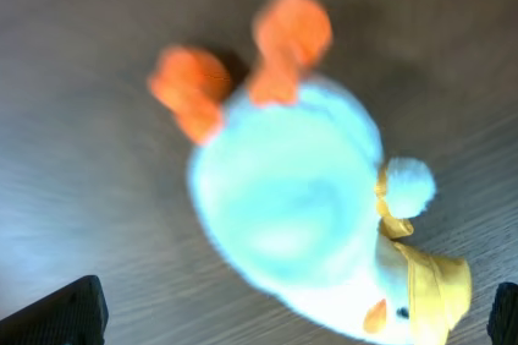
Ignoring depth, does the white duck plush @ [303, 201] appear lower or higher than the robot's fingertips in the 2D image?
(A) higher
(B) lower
A
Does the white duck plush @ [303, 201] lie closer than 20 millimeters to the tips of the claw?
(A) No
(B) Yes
A
